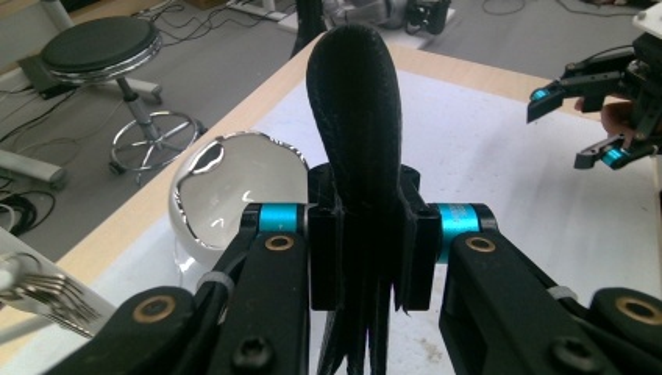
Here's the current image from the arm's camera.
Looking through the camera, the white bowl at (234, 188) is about 13.9 in away.
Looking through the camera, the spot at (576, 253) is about 13.8 in away.
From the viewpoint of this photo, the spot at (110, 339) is 2.1 in away.
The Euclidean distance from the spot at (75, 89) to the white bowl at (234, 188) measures 75.8 in.
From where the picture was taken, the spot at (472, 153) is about 17.7 in away.
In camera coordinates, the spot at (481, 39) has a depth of 73.7 in.
